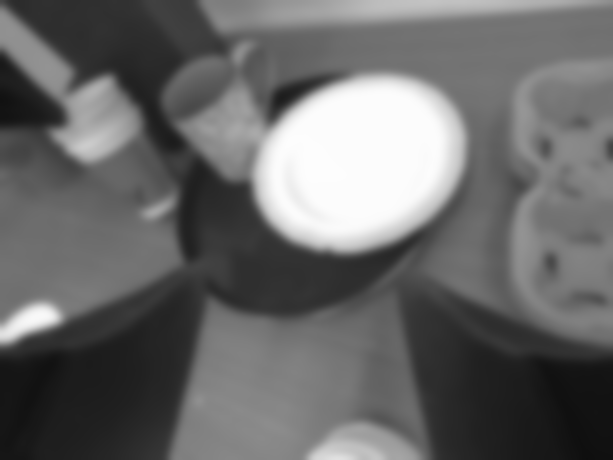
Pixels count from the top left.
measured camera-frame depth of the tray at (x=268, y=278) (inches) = 15.0
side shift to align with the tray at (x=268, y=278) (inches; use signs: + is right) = -1.5
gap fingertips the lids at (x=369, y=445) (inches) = 6.5
